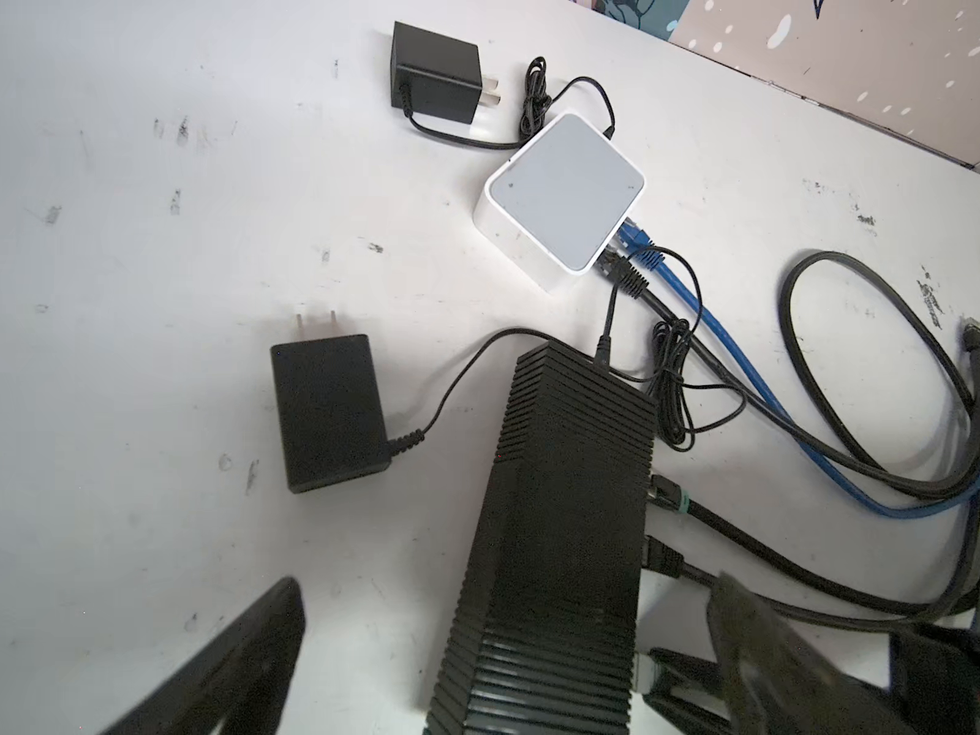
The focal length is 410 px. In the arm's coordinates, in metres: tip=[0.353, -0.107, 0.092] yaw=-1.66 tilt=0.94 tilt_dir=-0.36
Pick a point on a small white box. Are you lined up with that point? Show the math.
Small white box: at (557, 200)
Going straight down, the gripper lands at: (427, 581)
Gap right in the image: about 0.054 m
Gap up in the image: about 0.175 m
Image right, in the arm's axes = (cos(yaw), sin(yaw)) = (cos(-1.66), sin(-1.66)) = (-0.089, -0.996)
Image up, in the arm's axes = (-sin(yaw), cos(yaw)) = (0.996, -0.089)
Move = gap right * image right + gap up * image up = 0.054 * (-0.089, -0.996) + 0.175 * (0.996, -0.089) = (0.169, -0.069) m
New position = tip + move = (0.353, -0.107) + (0.169, -0.069) = (0.522, -0.176) m
Distance to move = sqrt(0.169^2 + (-0.069)^2) = 0.183 m
Lined up (within 0.02 m)? 0.183 >= 0.02, so no
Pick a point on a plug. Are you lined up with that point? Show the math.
Plug: at (438, 80)
Going straight down, the gripper lands at: (427, 581)
Gap right in the image: about -0.016 m, ignoring height (the point only appears right of the landing spot because of the viewpoint)
Gap up in the image: about 0.233 m
Image right, in the arm's axes = (cos(yaw), sin(yaw)) = (cos(-1.66), sin(-1.66)) = (-0.089, -0.996)
Image up, in the arm's axes = (-sin(yaw), cos(yaw)) = (0.996, -0.089)
Move = gap right * image right + gap up * image up = -0.016 * (-0.089, -0.996) + 0.233 * (0.996, -0.089) = (0.233, -0.005) m
New position = tip + move = (0.353, -0.107) + (0.233, -0.005) = (0.586, -0.112) m
Distance to move = sqrt(0.233^2 + (-0.005)^2) = 0.233 m
Lined up (within 0.02 m)? 0.233 >= 0.02, so no
